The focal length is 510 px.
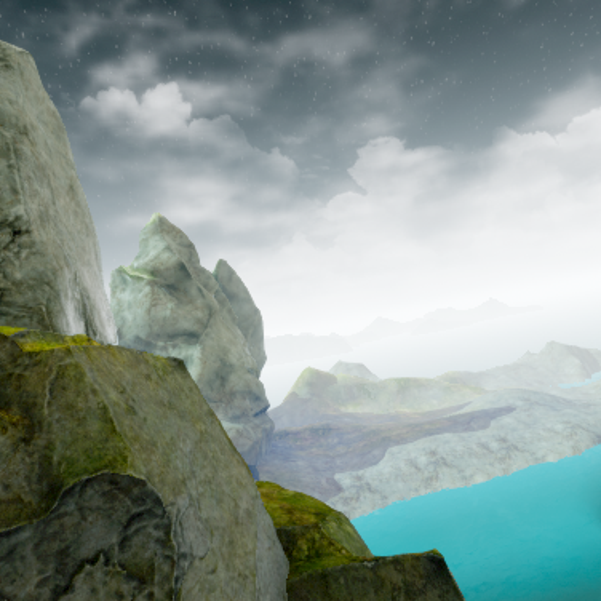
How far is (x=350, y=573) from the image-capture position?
1032cm

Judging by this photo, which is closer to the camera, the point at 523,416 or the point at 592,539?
the point at 592,539

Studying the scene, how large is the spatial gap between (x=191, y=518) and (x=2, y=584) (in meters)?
2.25

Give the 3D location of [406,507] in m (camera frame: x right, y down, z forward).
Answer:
(9.85, 18.01, 46.81)

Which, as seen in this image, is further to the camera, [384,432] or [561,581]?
[384,432]

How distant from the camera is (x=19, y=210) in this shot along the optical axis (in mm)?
11495

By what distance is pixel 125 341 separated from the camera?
196 ft

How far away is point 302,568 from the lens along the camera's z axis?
34.0 ft

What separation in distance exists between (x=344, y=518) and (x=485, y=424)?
156 ft

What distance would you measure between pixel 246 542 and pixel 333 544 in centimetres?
264

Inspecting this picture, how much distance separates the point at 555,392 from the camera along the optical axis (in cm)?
7224

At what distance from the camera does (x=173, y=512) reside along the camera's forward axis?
7935mm

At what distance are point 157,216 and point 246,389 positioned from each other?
81.4 feet

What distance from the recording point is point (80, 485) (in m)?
7.40

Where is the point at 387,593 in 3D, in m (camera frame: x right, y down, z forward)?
(1.77, 5.47, 10.28)

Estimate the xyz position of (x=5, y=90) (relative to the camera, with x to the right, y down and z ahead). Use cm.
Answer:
(-687, -509, 1295)

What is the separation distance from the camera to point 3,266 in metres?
11.3

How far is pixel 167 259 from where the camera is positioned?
6135 cm

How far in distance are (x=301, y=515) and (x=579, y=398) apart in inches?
2692

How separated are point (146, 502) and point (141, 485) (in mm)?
256

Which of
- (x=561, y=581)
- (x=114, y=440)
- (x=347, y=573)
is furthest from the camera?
(x=561, y=581)

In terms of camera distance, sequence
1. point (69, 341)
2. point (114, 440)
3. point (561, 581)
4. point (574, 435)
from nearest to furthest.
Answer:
point (114, 440)
point (69, 341)
point (561, 581)
point (574, 435)

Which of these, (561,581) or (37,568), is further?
(561,581)
